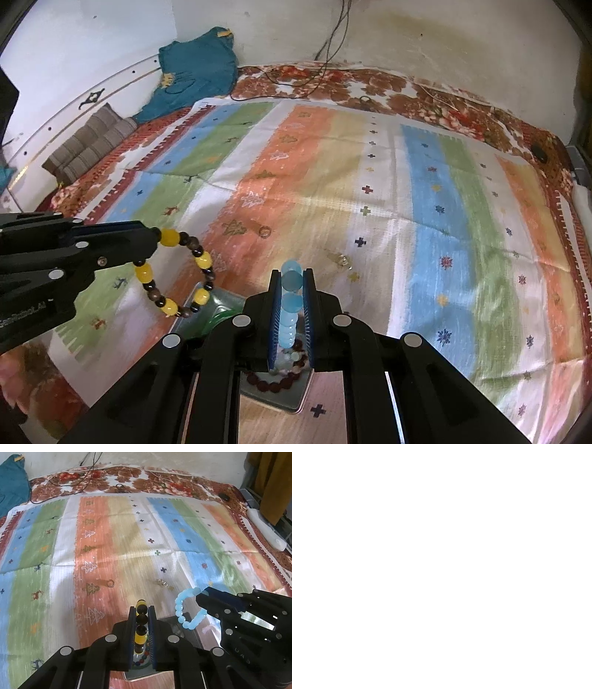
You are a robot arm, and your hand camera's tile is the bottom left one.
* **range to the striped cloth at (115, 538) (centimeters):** 42.8
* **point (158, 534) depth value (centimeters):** 47.1
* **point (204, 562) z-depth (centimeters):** 43.2
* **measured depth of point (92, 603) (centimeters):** 29.1
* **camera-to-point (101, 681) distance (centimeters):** 4.3
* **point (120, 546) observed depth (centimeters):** 40.9
